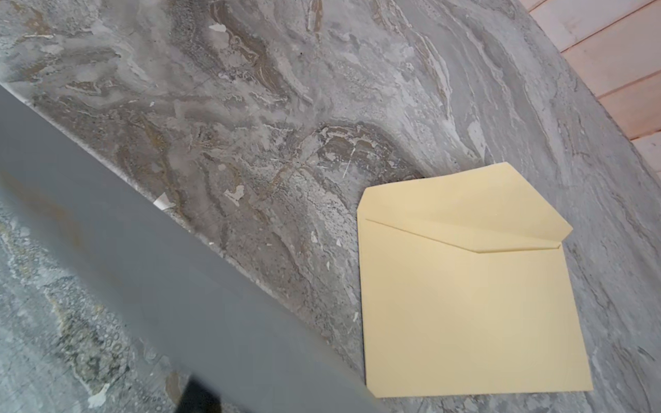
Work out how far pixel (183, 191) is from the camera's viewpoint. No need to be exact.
Looks like 0.20 metres.
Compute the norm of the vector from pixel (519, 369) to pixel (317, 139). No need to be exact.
~0.23 metres
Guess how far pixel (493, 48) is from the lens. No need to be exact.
0.42 metres or so.
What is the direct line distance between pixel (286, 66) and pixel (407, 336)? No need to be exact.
Approximately 0.20 metres.
